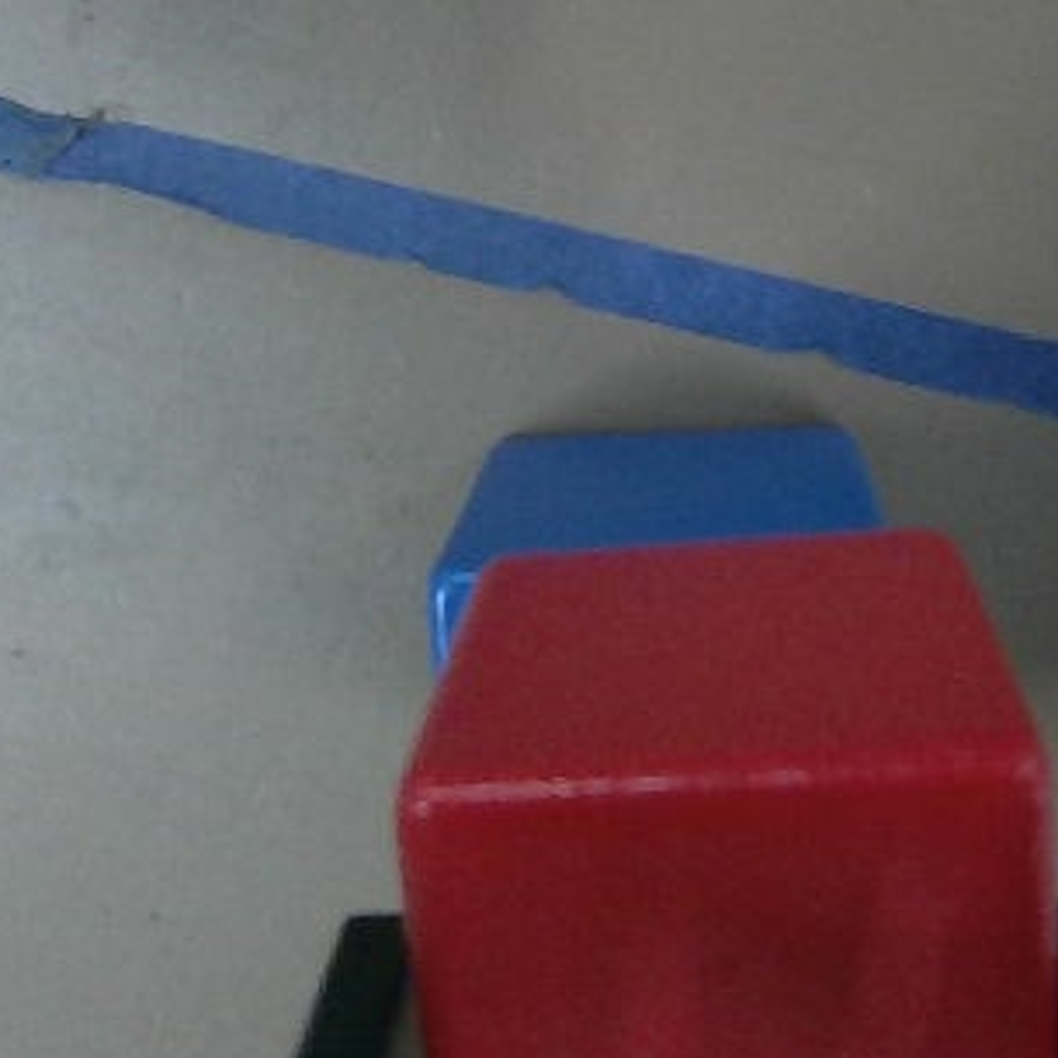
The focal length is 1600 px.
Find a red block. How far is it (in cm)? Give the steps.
Position in the image: (726, 875)
Endpoints: (407, 886), (1052, 886)
Size in pixels = 1052 - 407 = 645 px
Actual size: about 4.8 cm
Depth = focal length * actual size / size in pixels = 1600 * 4.8 / 645 = 11.9 cm
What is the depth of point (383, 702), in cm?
22.7
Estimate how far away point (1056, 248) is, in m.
0.205
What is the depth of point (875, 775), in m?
0.118
